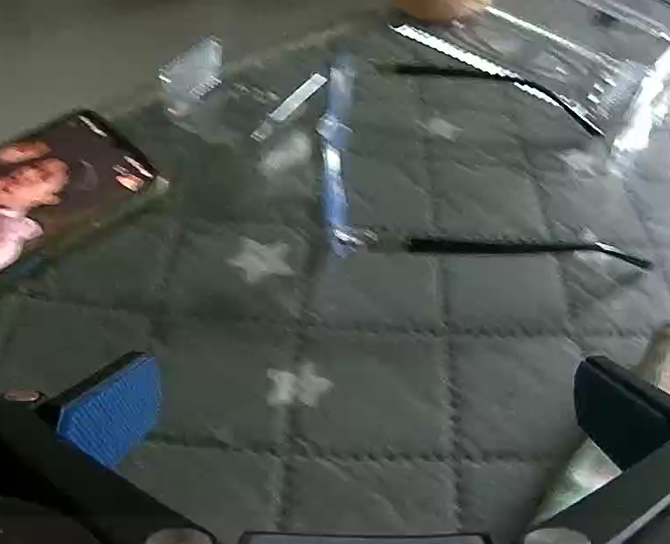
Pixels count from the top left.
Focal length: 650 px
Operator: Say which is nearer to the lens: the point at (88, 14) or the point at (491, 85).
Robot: the point at (491, 85)
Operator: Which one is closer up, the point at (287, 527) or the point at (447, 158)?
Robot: the point at (287, 527)
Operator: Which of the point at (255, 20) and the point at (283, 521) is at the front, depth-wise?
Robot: the point at (283, 521)
